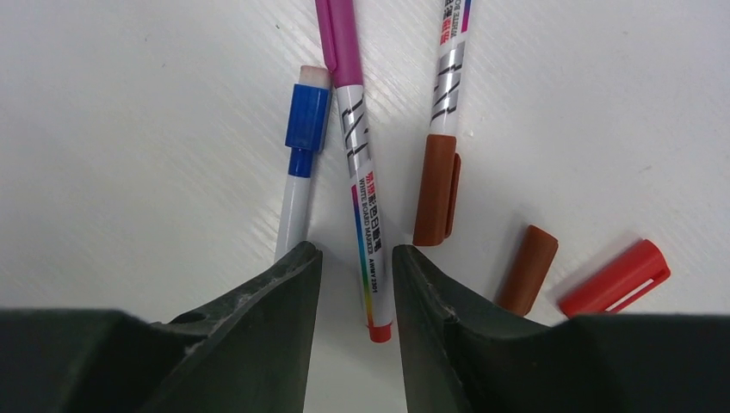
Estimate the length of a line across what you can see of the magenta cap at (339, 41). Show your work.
Physical span ≈ 1.2 cm
Edge pixels: (322, 44), (356, 40)
Span in pixels = sqrt((356 - 322)^2 + (44 - 40)^2) = 34 px
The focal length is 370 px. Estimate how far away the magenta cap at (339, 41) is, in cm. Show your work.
Distance from the camera = focal length * physical span / span in pixels = 370 * 1.2 / 34 = 13.1 cm
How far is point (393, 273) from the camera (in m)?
0.147
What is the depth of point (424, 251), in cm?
14.9
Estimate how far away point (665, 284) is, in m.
0.146
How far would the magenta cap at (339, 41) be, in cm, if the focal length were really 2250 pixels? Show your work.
Distance from the camera = focal length * physical span / span in pixels = 2250 * 1.2 / 34 = 79.4 cm
